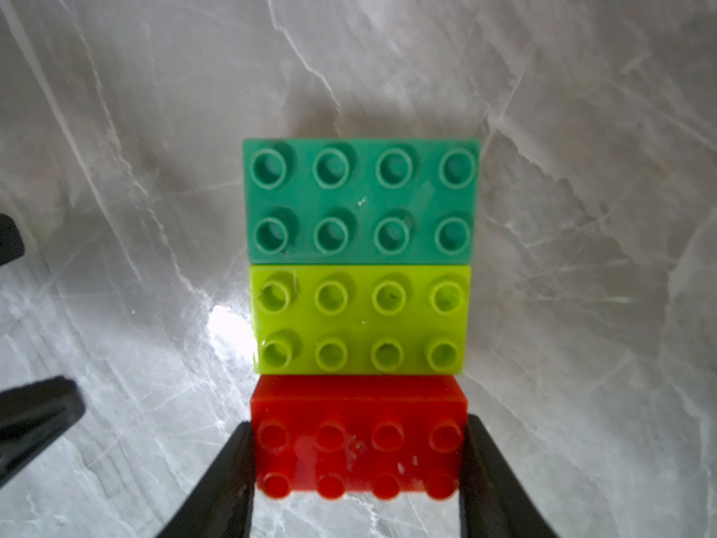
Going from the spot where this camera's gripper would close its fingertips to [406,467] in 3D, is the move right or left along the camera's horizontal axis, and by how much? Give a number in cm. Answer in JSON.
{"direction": "right", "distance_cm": 2.0}

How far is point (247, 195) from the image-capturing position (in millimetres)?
80

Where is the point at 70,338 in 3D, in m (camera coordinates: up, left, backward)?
(-0.028, 0.126, -0.122)

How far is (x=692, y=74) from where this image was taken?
12.2 cm

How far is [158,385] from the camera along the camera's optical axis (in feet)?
0.42

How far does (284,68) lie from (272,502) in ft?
0.59

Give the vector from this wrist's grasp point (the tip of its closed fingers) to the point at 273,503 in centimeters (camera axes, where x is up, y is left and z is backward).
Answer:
(-5.6, 3.5, -4.9)

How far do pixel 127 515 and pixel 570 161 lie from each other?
24.8cm

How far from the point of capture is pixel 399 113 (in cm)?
11.6

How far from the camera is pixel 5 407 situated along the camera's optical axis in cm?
5.6

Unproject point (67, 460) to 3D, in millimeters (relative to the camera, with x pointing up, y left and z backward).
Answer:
(-84, 137, -132)

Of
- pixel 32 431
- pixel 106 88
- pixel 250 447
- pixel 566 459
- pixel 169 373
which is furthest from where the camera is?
pixel 566 459

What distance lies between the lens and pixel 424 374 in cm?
9.0

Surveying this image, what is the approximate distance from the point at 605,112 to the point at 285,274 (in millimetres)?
133

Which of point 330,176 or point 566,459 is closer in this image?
point 330,176

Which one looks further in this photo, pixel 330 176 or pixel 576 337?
pixel 576 337

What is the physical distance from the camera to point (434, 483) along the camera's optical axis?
89 mm

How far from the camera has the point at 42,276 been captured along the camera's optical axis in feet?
0.38

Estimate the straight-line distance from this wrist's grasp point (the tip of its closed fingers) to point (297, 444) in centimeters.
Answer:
1.5

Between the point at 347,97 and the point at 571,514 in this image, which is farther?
the point at 571,514

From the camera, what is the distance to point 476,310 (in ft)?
0.43

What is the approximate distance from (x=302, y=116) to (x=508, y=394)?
141mm

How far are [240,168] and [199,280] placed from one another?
1.83 inches

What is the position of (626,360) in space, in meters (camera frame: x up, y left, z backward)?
(-0.038, -0.117, -0.142)

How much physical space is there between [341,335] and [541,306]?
9.5 centimetres

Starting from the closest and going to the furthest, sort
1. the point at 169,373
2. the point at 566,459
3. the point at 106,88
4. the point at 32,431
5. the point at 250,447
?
the point at 32,431
the point at 250,447
the point at 106,88
the point at 169,373
the point at 566,459

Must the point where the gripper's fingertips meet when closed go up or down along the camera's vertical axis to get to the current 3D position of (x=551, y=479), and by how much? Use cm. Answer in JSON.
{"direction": "down", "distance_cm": 4.3}
